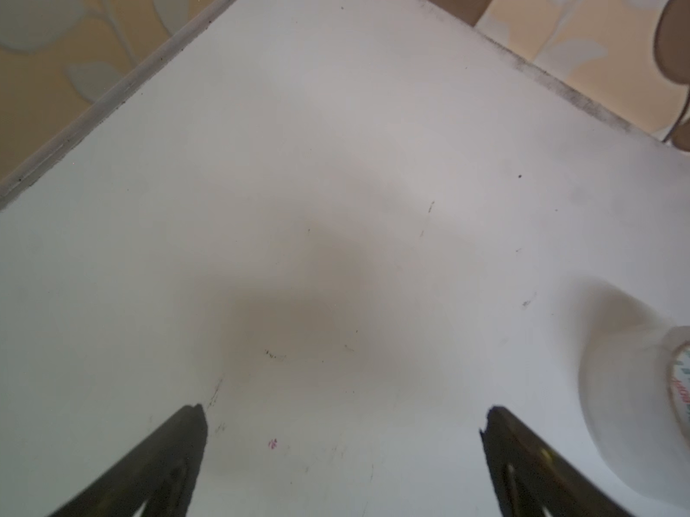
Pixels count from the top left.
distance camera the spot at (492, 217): Maybe 9.3 inches.
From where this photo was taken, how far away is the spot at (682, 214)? Close to 11.7 inches.
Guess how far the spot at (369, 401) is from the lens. Maybe 6.6 inches.
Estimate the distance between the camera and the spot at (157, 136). 7.8 inches.
